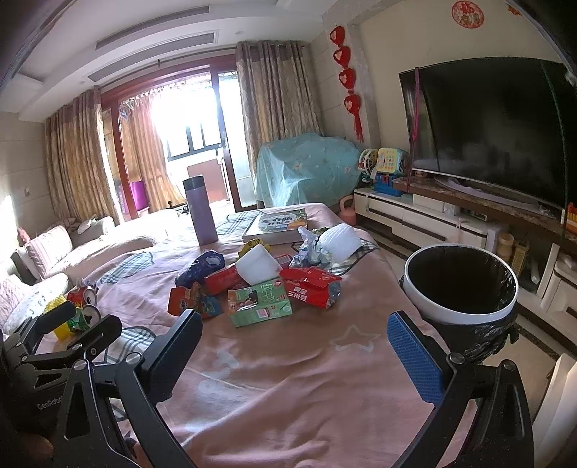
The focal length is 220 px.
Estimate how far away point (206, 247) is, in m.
0.578
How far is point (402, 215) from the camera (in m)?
1.287
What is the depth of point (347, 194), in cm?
179.2
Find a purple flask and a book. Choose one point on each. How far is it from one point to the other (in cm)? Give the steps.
Purple flask: pixel (197, 197), depth ≈ 56.0 cm
Book: pixel (273, 228), depth ≈ 54.5 cm
Gap across the image ≈ 23.3 cm
Depth gap = 56.0 - 54.5 = 1.5 cm
Total distance = √(gap across the image² + depth gap²) = √(23.3² + 1.5²) = 23.3 cm
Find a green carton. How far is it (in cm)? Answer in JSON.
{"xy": [265, 301], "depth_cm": 29.0}
